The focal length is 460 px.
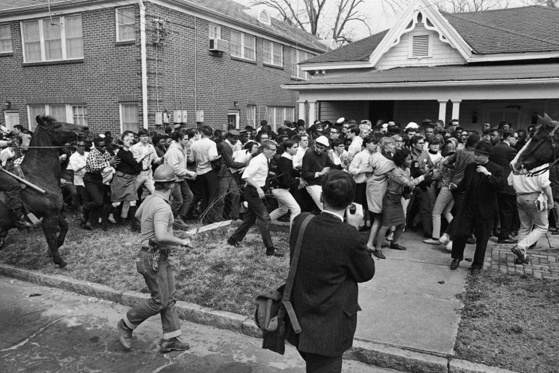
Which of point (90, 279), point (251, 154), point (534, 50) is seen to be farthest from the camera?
point (534, 50)

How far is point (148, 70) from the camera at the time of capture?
51.7 ft

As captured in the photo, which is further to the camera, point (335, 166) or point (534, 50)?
point (534, 50)

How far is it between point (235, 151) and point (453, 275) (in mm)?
5469

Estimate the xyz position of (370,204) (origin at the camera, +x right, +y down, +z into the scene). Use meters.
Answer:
(1.47, 0.30, 7.47)

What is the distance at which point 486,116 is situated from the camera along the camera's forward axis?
58.9ft

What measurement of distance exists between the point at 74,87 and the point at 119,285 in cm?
1336

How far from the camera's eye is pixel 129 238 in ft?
28.4

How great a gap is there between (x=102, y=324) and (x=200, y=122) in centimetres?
1307

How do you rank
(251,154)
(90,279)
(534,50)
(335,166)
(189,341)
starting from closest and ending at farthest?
(189,341)
(90,279)
(335,166)
(251,154)
(534,50)

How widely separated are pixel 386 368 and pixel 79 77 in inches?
643

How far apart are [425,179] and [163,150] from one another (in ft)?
19.1

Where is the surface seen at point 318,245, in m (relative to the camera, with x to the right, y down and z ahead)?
(0.25, 0.39, 3.06)

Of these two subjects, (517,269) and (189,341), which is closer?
(189,341)

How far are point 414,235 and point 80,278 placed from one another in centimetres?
576

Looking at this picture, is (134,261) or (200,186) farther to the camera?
(200,186)

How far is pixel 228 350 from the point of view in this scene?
4.90 metres

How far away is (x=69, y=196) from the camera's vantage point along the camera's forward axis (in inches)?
421

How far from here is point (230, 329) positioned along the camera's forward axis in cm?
535

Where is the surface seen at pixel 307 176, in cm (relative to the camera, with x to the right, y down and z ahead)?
(47, -16, 781)

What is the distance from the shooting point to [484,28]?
18703mm

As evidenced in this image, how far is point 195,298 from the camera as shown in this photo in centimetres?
587

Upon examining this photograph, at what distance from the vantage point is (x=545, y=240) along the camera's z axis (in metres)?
8.25
